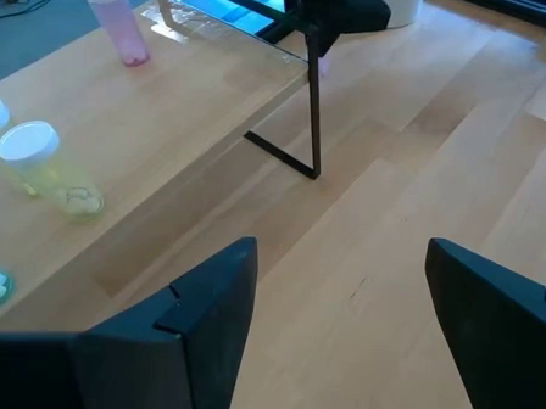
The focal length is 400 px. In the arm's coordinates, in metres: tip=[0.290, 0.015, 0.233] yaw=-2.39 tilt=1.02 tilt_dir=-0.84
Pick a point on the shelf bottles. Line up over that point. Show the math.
Shelf bottles: pixel (27, 153)
Spot straight below the gripper: below the image
Error right in the image ≈ -0.144 m
Error up in the image ≈ 0.081 m
Image right, in the arm's axes = (cos(yaw), sin(yaw)) = (cos(-2.39), sin(-2.39)) = (-0.731, -0.683)
Image up, in the arm's axes = (-sin(yaw), cos(yaw)) = (0.683, -0.731)
Move = error right · image right + error up · image up = -0.144 · (-0.731, -0.683) + 0.081 · (0.683, -0.731) = (0.161, 0.039) m
Target = tip + move = (0.290, 0.015) + (0.161, 0.039) = (0.451, 0.054) m
Distance to move = √(0.161² + 0.039²) = 0.166 m
Lined up before moving (within 0.02 m)? 0.166 ≥ 0.02, so no
